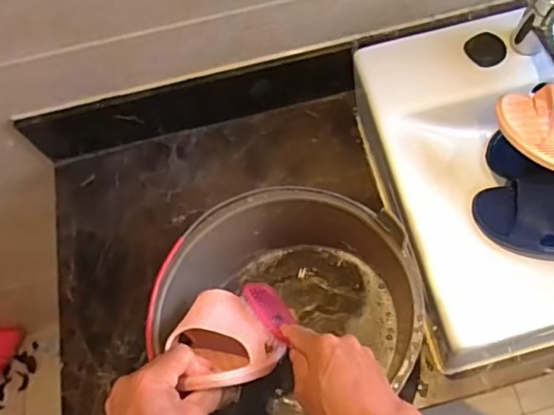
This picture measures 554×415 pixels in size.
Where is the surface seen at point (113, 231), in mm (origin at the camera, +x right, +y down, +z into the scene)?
(-235, 37, 855)

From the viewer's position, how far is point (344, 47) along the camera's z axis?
30.61 inches

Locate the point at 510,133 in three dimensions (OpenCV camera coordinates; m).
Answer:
(0.263, -0.084, 0.586)

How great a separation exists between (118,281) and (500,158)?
600mm

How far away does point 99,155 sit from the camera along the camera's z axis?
91.1cm

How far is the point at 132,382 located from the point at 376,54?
1.637ft

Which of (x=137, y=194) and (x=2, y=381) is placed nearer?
(x=137, y=194)

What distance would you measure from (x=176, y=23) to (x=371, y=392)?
1.733 ft

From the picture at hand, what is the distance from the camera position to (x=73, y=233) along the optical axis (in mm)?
878

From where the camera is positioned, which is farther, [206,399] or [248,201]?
[248,201]

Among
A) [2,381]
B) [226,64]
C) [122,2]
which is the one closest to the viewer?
[122,2]

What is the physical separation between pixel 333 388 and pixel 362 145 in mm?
455

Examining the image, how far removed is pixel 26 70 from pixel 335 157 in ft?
3.14

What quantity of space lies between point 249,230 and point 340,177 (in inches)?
8.58

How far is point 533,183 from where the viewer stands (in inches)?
23.67

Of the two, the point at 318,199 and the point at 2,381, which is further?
the point at 2,381

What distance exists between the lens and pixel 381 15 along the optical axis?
75.1cm

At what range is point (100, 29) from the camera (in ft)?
2.40

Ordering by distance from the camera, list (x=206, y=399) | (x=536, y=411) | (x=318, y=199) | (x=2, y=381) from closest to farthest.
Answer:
(x=206, y=399)
(x=318, y=199)
(x=536, y=411)
(x=2, y=381)

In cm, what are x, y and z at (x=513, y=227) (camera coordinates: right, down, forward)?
(27.8, 2.4, 60.6)

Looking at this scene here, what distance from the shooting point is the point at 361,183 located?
2.633 ft

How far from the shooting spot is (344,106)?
0.85 m

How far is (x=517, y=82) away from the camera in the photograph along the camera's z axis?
678 millimetres
